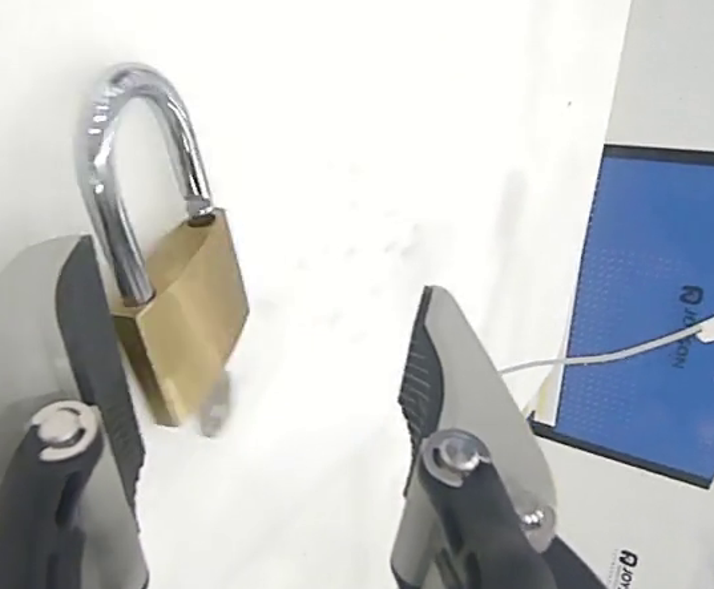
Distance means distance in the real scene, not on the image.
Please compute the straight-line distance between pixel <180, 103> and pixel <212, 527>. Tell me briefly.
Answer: From pixel <180, 103> to pixel <212, 527> it is 0.136 m.
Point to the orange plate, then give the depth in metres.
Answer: I'd need a view that shows the orange plate, and this one doesn't.
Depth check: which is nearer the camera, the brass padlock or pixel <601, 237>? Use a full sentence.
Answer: Depth-wise, of the brass padlock and pixel <601, 237>, the nearer is the brass padlock.
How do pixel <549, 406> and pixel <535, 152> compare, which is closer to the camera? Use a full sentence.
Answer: Of pixel <549, 406> and pixel <535, 152>, the one in front from the camera's view is pixel <535, 152>.
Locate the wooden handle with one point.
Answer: I can't tell, because I don't see any wooden handle.
